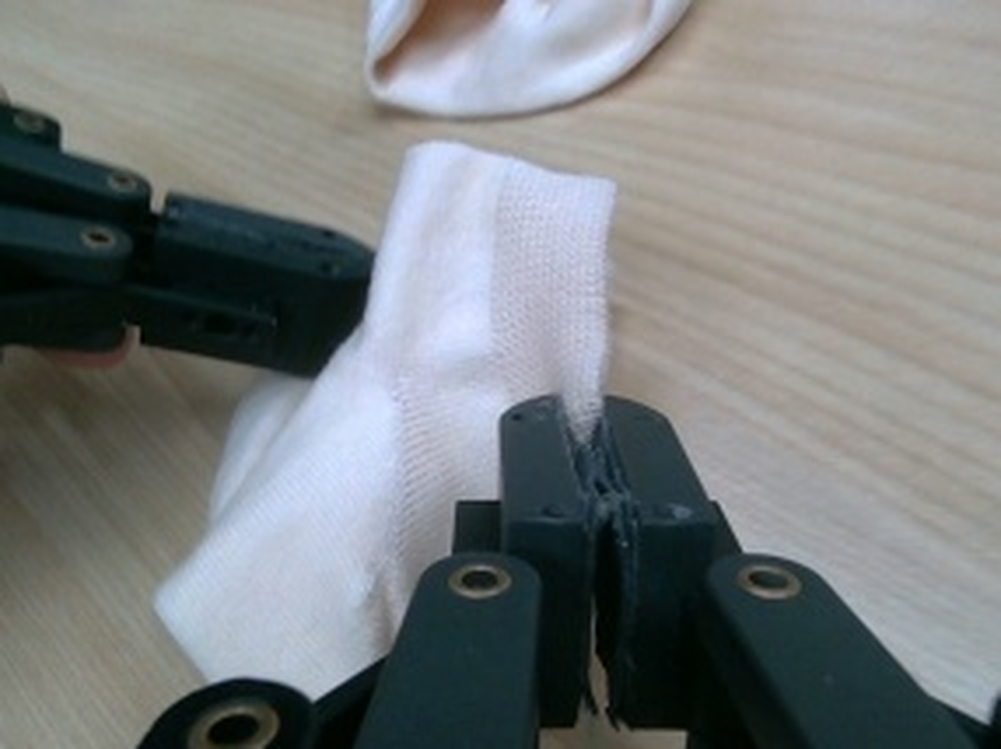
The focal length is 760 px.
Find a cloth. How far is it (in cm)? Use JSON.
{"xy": [470, 57], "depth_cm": 19.9}
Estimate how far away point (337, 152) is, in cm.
20.0
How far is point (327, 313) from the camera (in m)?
0.136
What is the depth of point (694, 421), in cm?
13.2
